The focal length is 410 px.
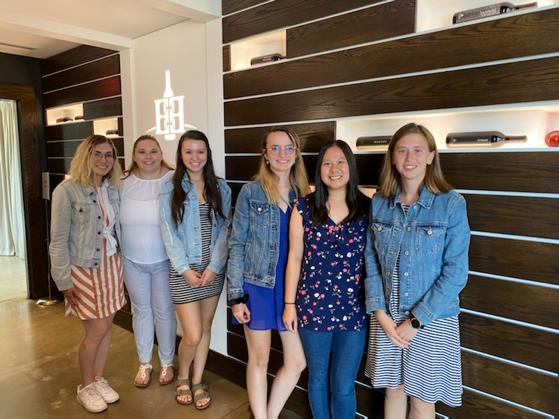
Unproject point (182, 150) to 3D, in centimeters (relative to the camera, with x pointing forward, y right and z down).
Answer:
(231, -55, -33)

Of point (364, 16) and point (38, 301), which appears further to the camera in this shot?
point (38, 301)

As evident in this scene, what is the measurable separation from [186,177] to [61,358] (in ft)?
6.50

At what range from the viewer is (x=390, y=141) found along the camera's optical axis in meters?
1.82

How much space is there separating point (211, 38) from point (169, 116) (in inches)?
28.8

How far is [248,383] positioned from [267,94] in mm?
1671

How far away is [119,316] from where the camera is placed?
12.7ft

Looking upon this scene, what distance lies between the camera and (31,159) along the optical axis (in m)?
4.48

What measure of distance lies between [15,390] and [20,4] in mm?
2607

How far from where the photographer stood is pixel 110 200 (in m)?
2.52

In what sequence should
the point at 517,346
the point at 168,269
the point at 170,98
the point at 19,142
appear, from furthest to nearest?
the point at 19,142, the point at 170,98, the point at 168,269, the point at 517,346

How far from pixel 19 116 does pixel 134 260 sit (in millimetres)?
2944

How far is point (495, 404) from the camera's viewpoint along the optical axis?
70.7 inches

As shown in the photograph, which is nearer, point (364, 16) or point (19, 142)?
point (364, 16)

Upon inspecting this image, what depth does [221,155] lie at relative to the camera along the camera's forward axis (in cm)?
284

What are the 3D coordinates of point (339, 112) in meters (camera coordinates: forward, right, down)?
(2.18, 0.32, -0.52)

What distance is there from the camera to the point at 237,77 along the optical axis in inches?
105

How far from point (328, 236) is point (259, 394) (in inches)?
38.6

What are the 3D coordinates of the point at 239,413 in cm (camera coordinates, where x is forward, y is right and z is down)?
(252, -25, 125)

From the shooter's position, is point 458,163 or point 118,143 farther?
point 118,143

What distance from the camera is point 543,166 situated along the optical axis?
159 cm

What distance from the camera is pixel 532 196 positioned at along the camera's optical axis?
63.9 inches

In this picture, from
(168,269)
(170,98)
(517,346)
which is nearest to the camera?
(517,346)
